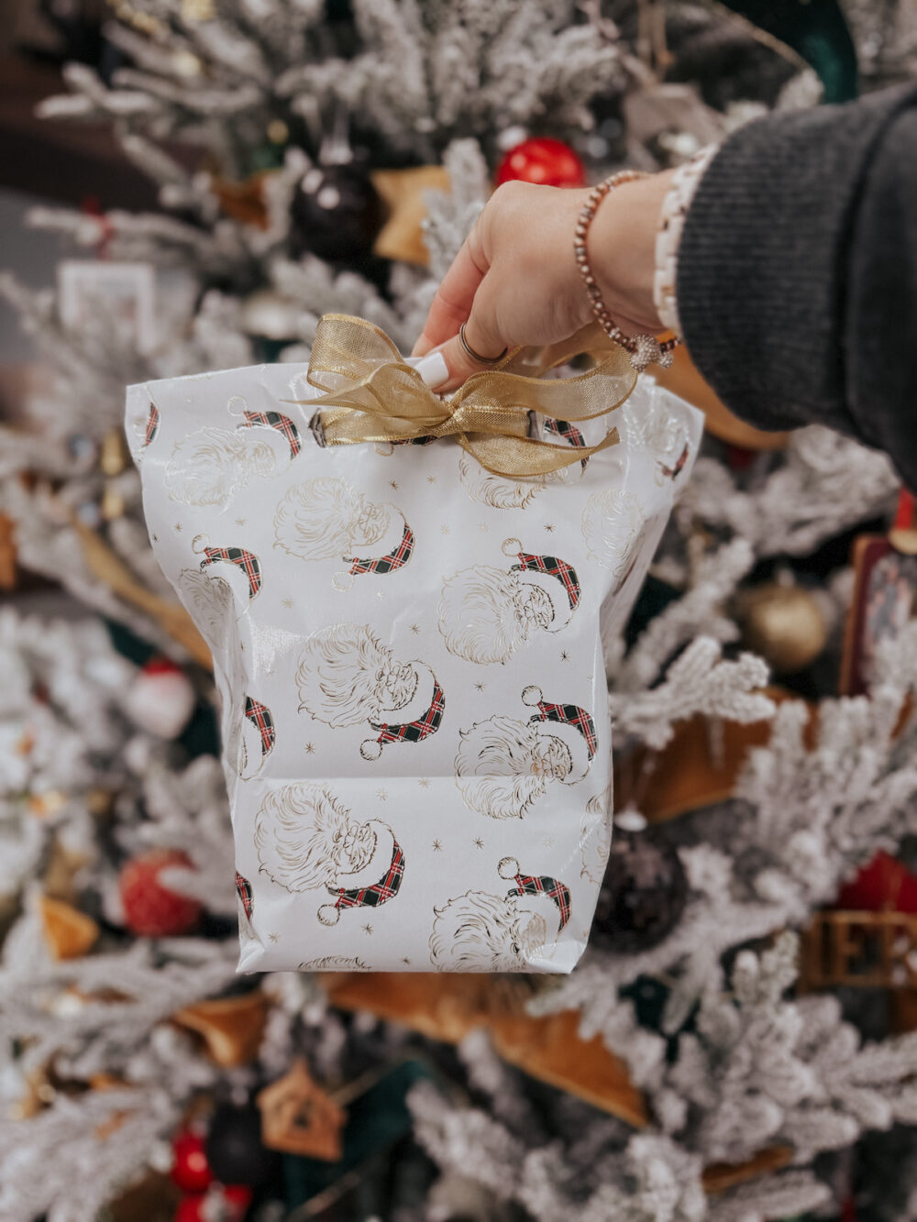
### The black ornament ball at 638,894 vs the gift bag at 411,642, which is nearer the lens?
the gift bag

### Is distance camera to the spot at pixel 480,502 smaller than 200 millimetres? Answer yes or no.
no

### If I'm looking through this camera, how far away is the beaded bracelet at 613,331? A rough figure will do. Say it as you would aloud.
three hundred eighty-two millimetres

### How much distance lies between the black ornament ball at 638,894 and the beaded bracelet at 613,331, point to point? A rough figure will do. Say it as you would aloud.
two hundred sixty-eight millimetres

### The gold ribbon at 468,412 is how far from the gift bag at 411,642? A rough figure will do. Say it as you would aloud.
eighty-nine millimetres

